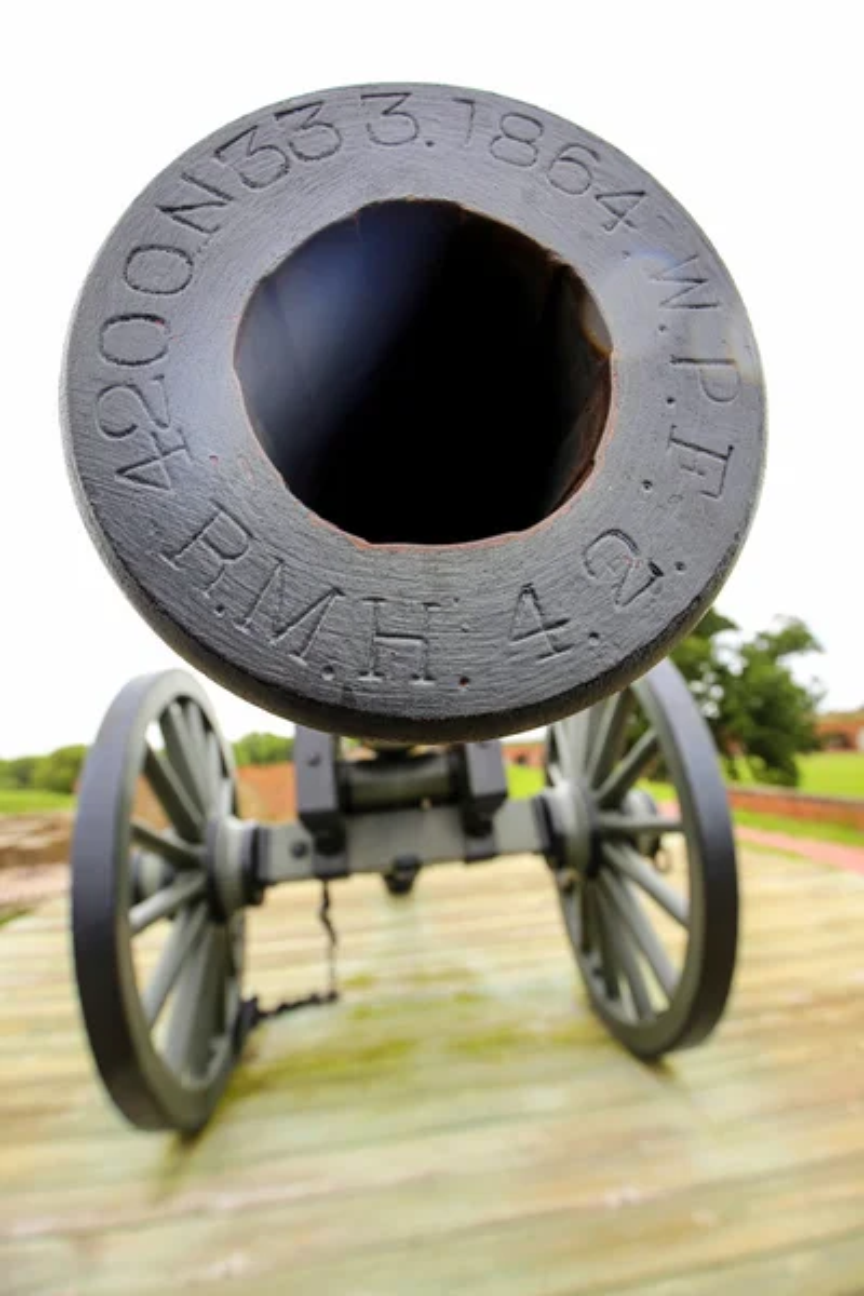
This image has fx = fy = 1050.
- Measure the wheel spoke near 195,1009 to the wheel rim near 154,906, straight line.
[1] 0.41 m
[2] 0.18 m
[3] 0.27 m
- 1
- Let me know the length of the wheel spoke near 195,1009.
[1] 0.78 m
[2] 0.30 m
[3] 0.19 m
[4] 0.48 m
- 4
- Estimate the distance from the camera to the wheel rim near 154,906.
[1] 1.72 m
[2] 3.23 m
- 2
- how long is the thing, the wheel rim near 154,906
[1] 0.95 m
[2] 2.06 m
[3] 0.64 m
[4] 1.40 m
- 4
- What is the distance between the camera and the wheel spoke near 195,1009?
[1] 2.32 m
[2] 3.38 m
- 2
